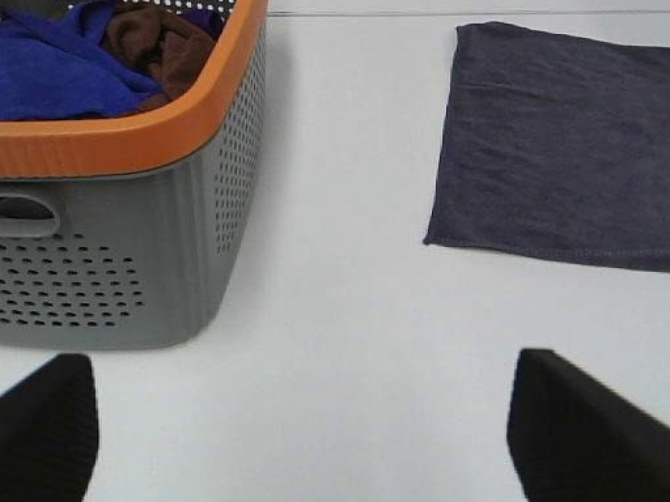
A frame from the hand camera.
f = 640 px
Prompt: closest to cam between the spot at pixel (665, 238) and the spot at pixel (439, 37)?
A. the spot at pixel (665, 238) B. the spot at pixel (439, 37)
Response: A. the spot at pixel (665, 238)

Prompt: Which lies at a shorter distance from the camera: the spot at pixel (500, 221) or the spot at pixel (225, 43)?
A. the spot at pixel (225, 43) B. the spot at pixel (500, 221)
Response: A. the spot at pixel (225, 43)

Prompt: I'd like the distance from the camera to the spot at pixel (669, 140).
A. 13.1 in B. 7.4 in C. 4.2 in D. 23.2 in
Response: D. 23.2 in

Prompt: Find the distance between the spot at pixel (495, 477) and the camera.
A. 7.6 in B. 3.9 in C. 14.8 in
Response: C. 14.8 in

